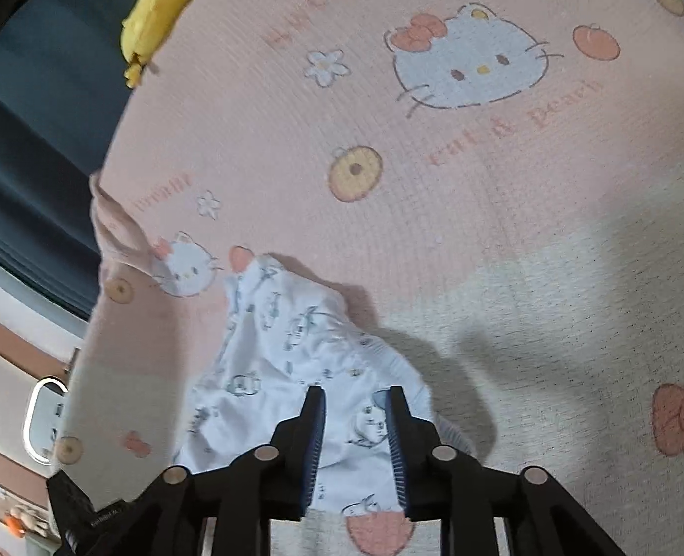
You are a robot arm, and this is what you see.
(1) Find the depth of the mat at (115, 229). Roughly is fine.
Solution: The mat at (115, 229) lies at roughly 58 centimeters from the camera.
(2) How far away from the viewer does the spot at pixel (264, 87) sit? Roughly is fine.
Solution: Along the camera's viewing axis, the spot at pixel (264, 87) is 37 centimeters out.
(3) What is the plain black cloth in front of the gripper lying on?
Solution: The cloth is white with a printed pattern, and it lies on a pink and cream printed fabric.
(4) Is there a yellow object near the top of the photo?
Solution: Yes, there is a yellow object at the top left.
(5) Is the spot at pixel (381, 279) more remote from the camera than the spot at pixel (299, 530)? Yes or no?
Solution: Yes.
(6) Can you tell me whether the spot at pixel (553, 96) or the spot at pixel (568, 343) is closer to the camera?
Solution: In this photo, of the spot at pixel (553, 96) and the spot at pixel (568, 343), the one closer to the camera is the spot at pixel (568, 343).
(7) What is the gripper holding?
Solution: The gripper doesn't appear to be holding anything; its open jaws are over a white patterned cloth.
